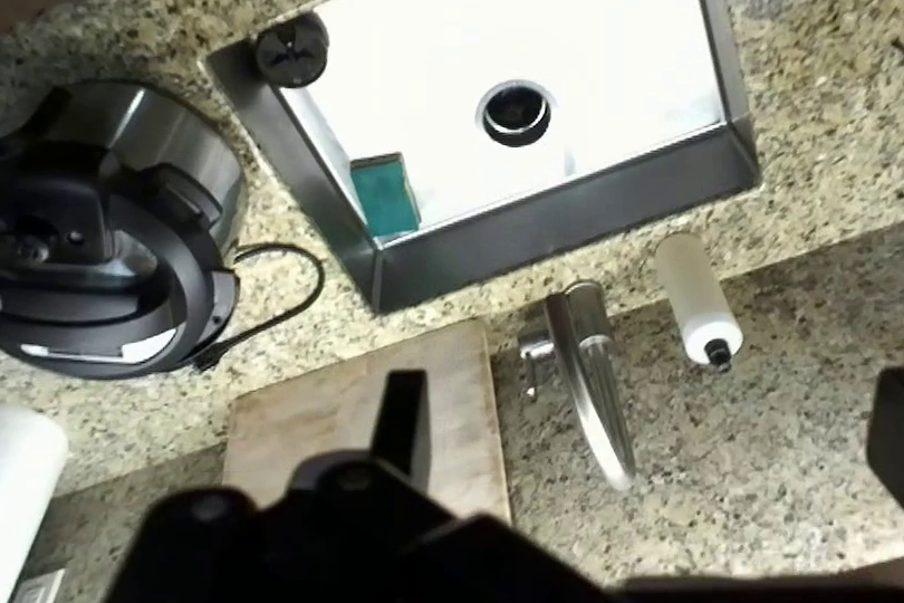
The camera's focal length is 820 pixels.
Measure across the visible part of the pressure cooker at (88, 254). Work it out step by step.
True size ≈ 29.2 cm
Opposite edges: (45, 367), (153, 86)
Size in pixels = √((153 − 45)² + (367 − 86)²) = 301 px
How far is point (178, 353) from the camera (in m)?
0.774
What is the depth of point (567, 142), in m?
1.110
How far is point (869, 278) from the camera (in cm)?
98.0
